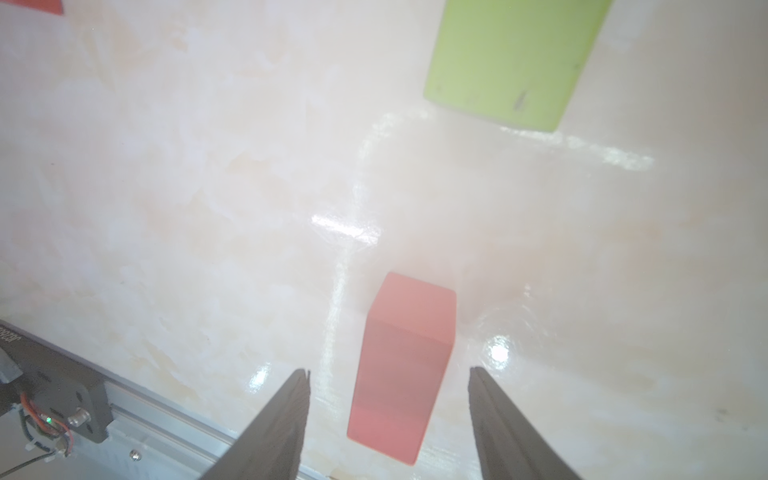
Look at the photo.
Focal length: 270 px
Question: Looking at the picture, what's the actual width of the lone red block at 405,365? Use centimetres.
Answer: 2.9

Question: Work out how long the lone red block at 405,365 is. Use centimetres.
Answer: 6.7

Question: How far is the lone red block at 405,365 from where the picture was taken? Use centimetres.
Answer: 9.2

